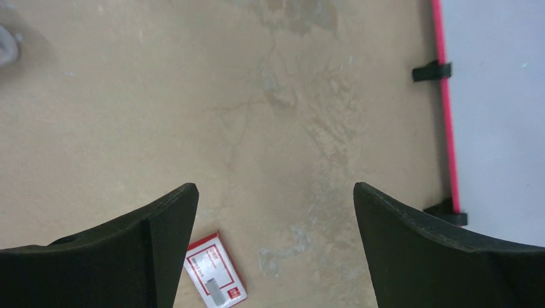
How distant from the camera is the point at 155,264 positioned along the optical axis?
0.10 meters

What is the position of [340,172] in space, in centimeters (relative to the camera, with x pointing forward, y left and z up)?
(27.9, -6.2, -1.4)

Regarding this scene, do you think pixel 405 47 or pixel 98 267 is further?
pixel 405 47

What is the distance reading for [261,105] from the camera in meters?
0.25

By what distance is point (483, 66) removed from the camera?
0.771 ft

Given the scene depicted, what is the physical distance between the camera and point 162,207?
10.6 centimetres

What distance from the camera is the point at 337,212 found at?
0.937 feet

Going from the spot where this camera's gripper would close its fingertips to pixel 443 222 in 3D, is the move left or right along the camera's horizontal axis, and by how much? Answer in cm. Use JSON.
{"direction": "right", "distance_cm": 5.6}

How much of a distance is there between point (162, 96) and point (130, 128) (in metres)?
0.04

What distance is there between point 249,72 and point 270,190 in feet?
0.36

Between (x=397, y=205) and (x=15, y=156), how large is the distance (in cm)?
26.7

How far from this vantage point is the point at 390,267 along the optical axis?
101 mm

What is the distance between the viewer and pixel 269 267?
27.7 centimetres

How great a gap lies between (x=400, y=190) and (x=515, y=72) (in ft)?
0.47

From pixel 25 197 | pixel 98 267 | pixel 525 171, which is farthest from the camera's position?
pixel 525 171

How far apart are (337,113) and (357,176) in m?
0.07

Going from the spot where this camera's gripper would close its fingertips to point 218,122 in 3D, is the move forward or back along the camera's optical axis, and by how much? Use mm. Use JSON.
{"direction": "forward", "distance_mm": 92}

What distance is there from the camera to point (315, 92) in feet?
0.85

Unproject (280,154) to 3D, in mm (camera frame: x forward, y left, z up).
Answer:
(261, -3, 3)

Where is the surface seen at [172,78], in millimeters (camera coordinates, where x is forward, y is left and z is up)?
(227, 86, 66)

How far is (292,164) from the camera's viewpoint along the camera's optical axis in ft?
0.87

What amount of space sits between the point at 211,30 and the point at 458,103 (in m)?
0.23

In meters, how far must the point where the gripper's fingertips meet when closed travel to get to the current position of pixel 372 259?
0.06

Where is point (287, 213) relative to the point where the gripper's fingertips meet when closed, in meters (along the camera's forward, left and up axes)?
(0.123, -0.011, -0.039)

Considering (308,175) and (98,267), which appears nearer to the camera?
(98,267)

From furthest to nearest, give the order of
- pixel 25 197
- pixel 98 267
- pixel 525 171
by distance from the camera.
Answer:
pixel 525 171, pixel 25 197, pixel 98 267

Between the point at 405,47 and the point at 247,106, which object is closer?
the point at 247,106
